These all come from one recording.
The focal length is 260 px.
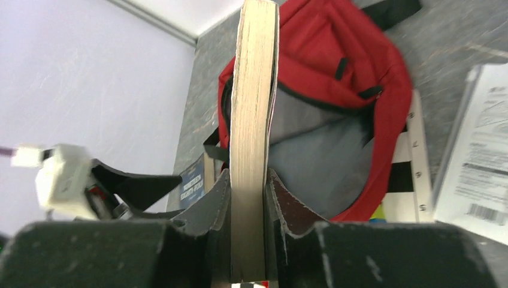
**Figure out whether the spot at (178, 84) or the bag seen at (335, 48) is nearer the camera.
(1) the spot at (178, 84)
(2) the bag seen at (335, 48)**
2

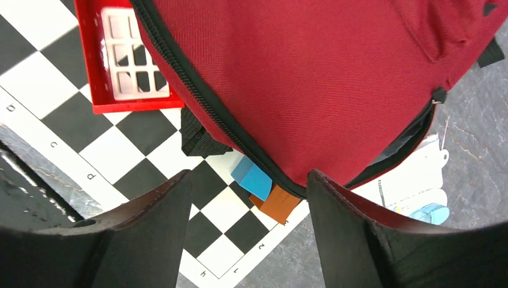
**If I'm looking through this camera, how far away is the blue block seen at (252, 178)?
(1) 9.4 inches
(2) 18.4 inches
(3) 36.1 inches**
1

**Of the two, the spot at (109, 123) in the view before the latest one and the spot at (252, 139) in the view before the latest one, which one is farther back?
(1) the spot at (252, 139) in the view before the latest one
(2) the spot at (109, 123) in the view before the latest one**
2

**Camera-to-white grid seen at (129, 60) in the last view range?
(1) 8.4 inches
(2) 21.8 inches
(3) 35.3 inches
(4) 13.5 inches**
1

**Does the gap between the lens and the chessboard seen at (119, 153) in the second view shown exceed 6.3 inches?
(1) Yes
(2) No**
1

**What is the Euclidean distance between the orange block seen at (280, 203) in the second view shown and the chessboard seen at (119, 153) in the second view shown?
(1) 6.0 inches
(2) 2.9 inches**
1

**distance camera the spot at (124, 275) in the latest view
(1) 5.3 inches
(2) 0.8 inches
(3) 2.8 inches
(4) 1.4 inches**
3

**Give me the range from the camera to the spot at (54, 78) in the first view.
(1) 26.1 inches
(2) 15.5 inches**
1

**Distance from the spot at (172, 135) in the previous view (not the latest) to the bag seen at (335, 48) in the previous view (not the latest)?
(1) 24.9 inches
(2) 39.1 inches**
1

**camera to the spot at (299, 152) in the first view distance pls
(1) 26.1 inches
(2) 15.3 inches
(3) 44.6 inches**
2

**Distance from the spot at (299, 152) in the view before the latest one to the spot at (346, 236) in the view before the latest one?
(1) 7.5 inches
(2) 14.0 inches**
2

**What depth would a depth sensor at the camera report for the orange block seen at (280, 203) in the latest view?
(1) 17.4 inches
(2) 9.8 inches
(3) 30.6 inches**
2

